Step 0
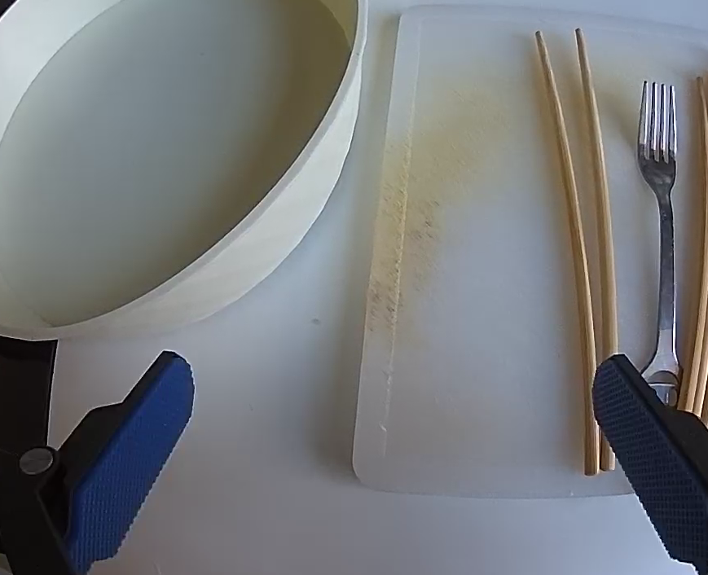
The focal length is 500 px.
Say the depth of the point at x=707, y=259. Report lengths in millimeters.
196 millimeters
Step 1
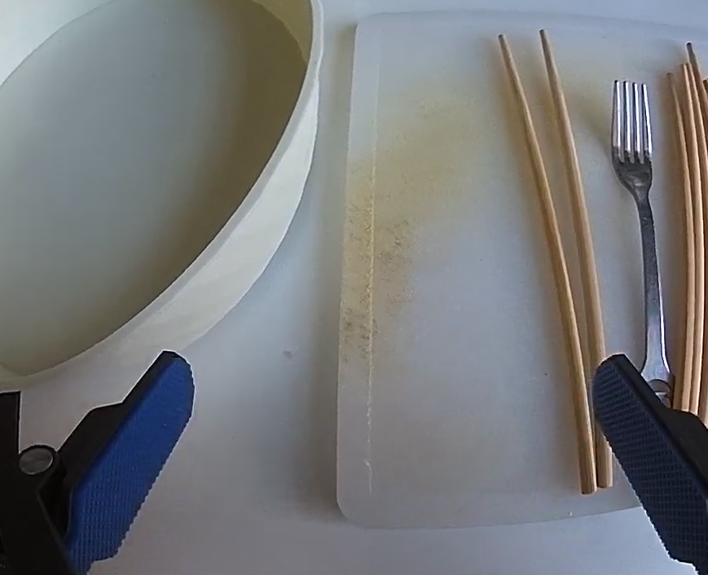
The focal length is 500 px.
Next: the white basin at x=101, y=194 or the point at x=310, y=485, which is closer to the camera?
the point at x=310, y=485
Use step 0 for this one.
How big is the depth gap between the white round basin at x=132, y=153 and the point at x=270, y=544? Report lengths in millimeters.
47 millimeters
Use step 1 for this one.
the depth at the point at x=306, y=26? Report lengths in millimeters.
218 millimeters
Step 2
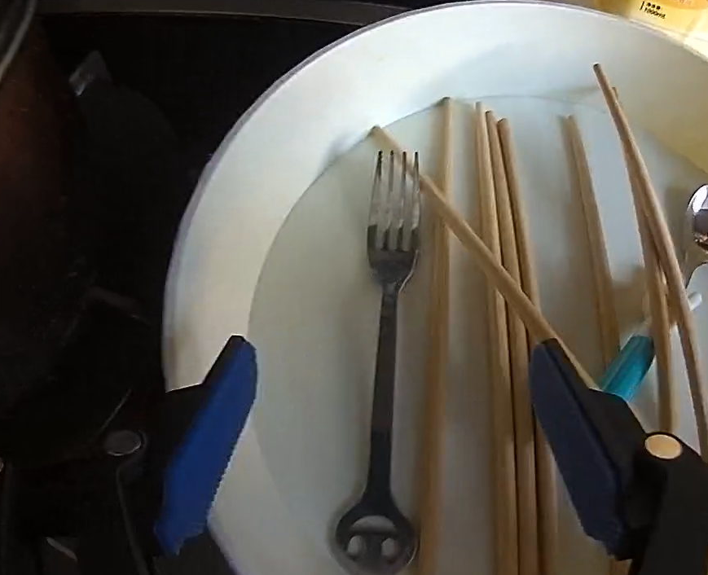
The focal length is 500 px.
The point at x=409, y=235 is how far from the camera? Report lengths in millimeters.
211 millimeters
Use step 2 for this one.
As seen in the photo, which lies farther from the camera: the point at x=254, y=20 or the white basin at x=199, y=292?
the point at x=254, y=20
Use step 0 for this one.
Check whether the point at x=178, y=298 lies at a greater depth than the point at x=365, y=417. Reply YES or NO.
NO
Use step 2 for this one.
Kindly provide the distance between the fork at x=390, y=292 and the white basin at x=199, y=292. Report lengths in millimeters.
79 millimeters
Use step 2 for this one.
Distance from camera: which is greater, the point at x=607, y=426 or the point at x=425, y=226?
the point at x=425, y=226
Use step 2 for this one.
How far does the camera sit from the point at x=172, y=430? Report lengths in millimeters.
86 millimeters
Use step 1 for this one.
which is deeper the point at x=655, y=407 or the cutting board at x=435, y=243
the cutting board at x=435, y=243
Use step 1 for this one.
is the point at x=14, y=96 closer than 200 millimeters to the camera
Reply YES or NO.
NO
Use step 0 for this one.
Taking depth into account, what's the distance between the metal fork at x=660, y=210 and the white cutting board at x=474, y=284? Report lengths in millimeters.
103 millimeters
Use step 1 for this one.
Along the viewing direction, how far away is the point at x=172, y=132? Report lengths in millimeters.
243 millimeters
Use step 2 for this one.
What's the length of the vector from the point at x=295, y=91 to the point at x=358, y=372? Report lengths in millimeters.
112 millimeters
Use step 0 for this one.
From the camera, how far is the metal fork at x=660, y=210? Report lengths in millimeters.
212 millimeters
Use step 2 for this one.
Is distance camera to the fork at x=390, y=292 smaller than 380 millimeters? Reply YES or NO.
YES
